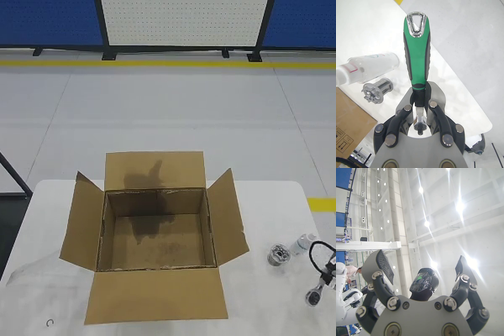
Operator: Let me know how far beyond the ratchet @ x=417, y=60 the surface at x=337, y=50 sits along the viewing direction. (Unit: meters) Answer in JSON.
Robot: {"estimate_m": 0.133}
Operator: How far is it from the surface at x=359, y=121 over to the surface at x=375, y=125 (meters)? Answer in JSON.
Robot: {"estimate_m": 0.061}
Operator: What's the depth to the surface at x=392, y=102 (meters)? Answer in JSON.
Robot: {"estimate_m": 0.258}
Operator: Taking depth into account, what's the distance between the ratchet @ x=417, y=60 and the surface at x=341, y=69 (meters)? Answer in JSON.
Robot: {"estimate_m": 0.089}
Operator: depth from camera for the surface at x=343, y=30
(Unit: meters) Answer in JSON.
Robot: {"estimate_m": 0.182}
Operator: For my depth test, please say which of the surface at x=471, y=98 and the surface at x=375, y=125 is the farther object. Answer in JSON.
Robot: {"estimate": "surface at x=375, y=125"}
